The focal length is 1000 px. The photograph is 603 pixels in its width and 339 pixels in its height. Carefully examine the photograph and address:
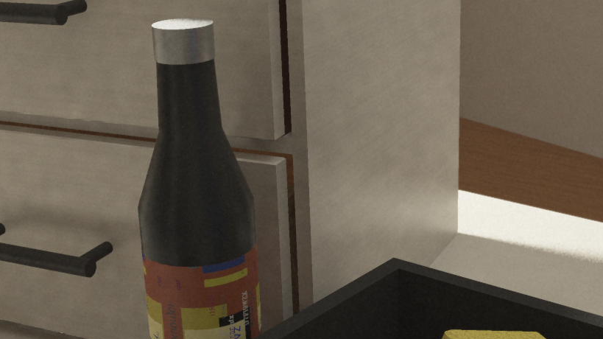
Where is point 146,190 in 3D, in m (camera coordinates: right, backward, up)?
(-0.078, -0.504, -0.011)

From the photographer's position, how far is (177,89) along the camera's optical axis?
48.4 centimetres

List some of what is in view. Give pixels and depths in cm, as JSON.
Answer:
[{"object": "bottle", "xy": [196, 208], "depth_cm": 49.0}]

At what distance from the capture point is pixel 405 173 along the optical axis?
69.2 cm

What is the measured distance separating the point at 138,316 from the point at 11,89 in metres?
0.160

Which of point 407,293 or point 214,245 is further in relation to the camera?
point 407,293

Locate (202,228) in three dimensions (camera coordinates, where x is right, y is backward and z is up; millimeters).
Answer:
(-48, -491, -29)

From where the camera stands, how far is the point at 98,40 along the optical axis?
0.573 m

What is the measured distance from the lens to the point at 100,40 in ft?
1.877

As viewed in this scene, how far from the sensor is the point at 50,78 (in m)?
0.598

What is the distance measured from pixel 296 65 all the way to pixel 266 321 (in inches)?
5.99

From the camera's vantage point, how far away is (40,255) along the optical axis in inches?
23.59

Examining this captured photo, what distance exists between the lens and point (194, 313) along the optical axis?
0.505 metres

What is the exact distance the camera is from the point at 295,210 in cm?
56.2

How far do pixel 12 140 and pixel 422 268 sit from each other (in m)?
0.266

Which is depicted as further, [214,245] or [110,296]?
[110,296]

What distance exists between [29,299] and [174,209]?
21.9 cm

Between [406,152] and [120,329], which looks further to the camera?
[406,152]
